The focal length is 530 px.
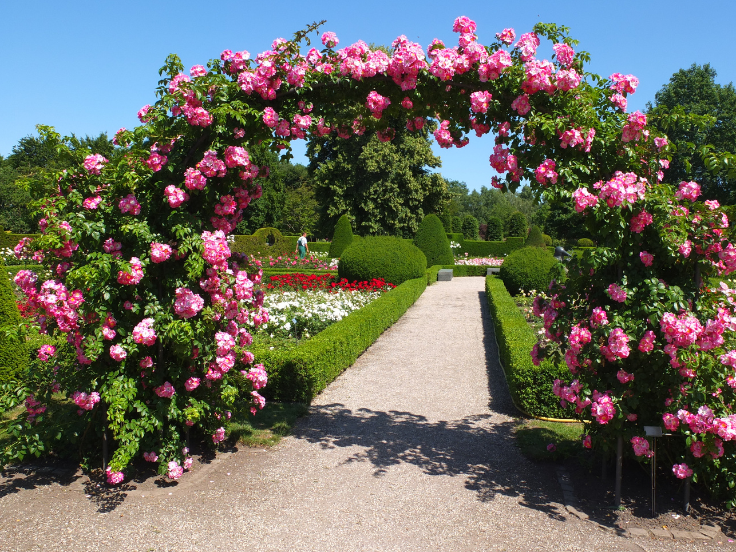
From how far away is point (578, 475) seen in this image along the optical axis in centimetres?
404

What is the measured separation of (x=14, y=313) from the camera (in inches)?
198

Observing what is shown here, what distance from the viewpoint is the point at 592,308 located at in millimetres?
3678

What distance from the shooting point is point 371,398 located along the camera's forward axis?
20.3 ft

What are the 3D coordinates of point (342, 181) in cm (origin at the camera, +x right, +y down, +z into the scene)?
(-134, -500, 2818)

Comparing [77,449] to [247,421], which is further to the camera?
[247,421]

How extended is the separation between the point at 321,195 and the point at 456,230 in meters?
16.0

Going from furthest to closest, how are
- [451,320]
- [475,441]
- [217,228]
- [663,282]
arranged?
[451,320]
[475,441]
[217,228]
[663,282]

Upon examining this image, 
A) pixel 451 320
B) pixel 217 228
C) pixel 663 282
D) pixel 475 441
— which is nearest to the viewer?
pixel 663 282

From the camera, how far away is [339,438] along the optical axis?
16.2 ft

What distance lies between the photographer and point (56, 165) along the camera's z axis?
33421 millimetres

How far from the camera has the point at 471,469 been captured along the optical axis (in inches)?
167

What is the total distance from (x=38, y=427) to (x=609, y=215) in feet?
14.1

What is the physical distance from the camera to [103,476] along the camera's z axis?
3.96 m

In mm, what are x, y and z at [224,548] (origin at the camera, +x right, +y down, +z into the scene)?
(-832, 1586, 3097)

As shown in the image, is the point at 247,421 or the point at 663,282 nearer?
the point at 663,282

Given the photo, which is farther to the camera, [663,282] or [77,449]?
[77,449]

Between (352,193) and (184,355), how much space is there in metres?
24.8

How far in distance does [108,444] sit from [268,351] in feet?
7.85

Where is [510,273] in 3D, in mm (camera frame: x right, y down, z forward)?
(3792, -76, 14085)

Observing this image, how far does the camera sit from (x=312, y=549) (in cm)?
310

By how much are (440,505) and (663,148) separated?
2.86 metres

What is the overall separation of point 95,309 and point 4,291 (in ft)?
7.11
